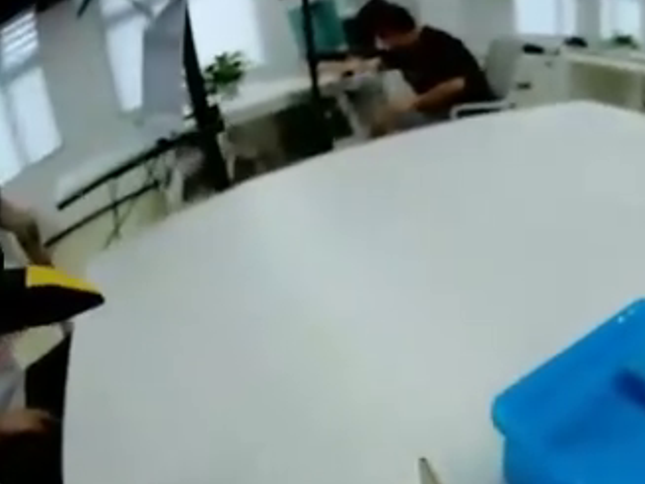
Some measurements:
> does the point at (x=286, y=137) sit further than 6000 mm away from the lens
No.
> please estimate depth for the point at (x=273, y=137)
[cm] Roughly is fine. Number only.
277
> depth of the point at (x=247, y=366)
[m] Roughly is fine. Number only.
0.29
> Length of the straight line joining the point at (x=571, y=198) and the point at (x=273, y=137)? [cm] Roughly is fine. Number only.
253
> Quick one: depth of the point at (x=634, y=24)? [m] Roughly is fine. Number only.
3.89
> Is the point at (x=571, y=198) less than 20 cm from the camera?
No.
